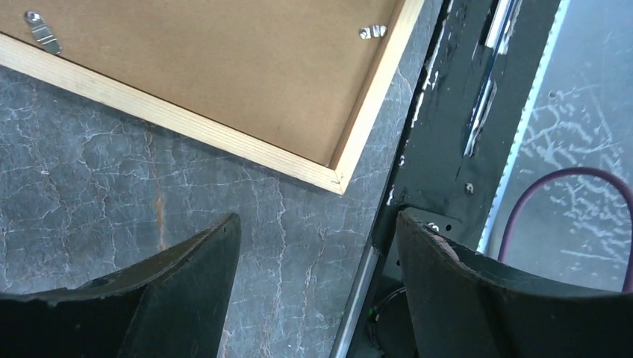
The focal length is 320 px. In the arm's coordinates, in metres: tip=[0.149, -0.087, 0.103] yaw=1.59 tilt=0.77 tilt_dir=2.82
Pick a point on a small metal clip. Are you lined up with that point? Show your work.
Small metal clip: pixel (372, 31)
Going straight down, the gripper lands at: (278, 184)
Error right in the image ~ 0.071 m
Error up in the image ~ 0.111 m
Image right, in the arm's axes = (cos(yaw), sin(yaw)) = (cos(1.59), sin(1.59)) = (-0.019, 1.000)
Image up, in the arm's axes = (-sin(yaw), cos(yaw)) = (-1.000, -0.019)
Move = error right * image right + error up * image up = 0.071 * (-0.019, 1.000) + 0.111 * (-1.000, -0.019) = (-0.112, 0.069) m
New position = tip + move = (0.149, -0.087) + (-0.112, 0.069) = (0.037, -0.018) m
Length of the move = sqrt((-0.112)**2 + 0.069**2) = 0.132 m
Lined up (within 0.02 m)? 0.132 >= 0.02, so no
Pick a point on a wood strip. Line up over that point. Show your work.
Wood strip: pixel (22, 57)
Going straight down, the gripper lands at: (278, 184)
Error right in the image ~ -0.134 m
Error up in the image ~ 0.080 m
Image right, in the arm's axes = (cos(yaw), sin(yaw)) = (cos(1.59), sin(1.59)) = (-0.019, 1.000)
Image up, in the arm's axes = (-sin(yaw), cos(yaw)) = (-1.000, -0.019)
Move = error right * image right + error up * image up = -0.134 * (-0.019, 1.000) + 0.080 * (-1.000, -0.019) = (-0.077, -0.136) m
New position = tip + move = (0.149, -0.087) + (-0.077, -0.136) = (0.072, -0.223) m
Length of the move = sqrt((-0.077)**2 + (-0.136)**2) = 0.156 m
Lined up already (within 0.02 m)? 0.156 >= 0.02, so no
